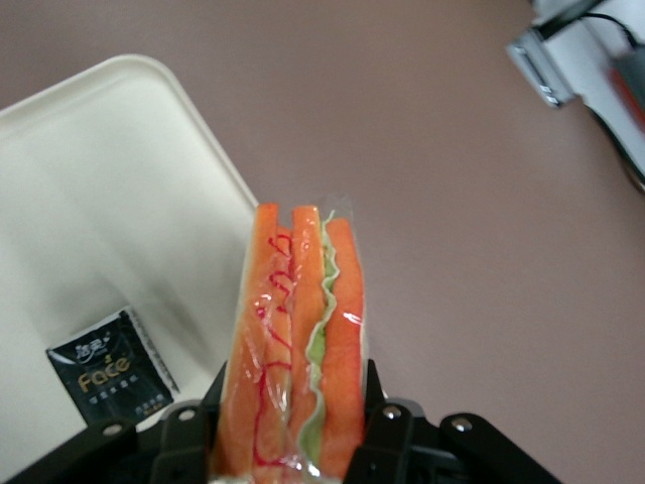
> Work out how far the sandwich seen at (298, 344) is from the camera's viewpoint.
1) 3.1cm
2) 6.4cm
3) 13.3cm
3) 13.3cm
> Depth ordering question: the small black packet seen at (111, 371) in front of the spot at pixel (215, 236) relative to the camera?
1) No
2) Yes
2) Yes
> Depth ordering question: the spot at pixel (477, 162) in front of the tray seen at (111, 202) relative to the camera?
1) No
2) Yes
1) No
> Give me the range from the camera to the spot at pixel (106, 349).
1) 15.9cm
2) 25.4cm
2) 25.4cm
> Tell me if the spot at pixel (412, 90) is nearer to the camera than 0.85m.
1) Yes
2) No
1) Yes
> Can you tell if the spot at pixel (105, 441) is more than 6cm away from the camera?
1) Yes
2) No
1) Yes
